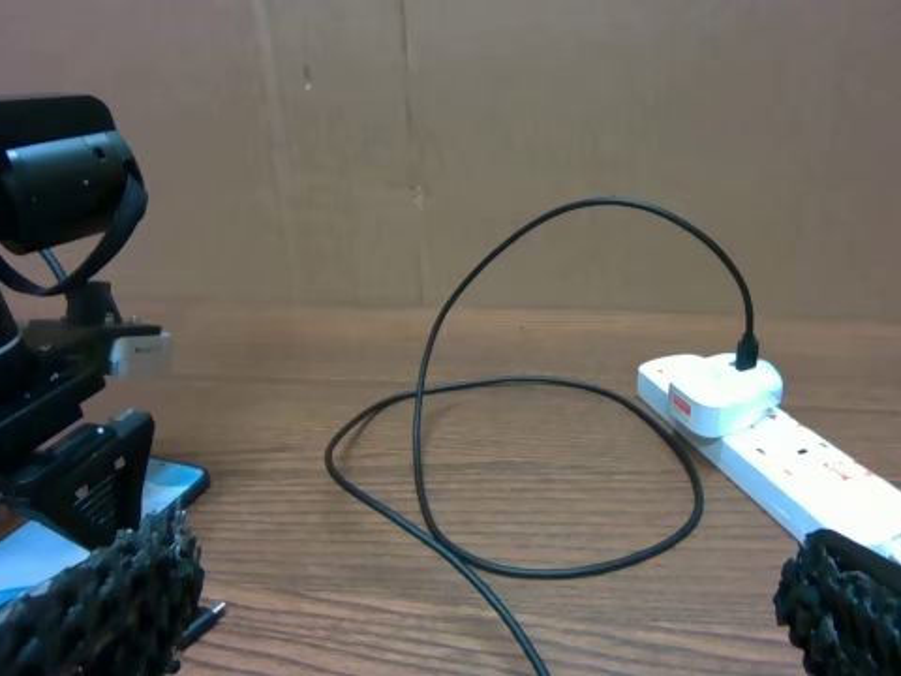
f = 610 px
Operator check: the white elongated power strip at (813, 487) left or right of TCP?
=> Confirmed: right.
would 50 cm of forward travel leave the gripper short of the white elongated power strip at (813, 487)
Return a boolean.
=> false
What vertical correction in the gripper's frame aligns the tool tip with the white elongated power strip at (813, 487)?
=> Go 14.3 cm down.
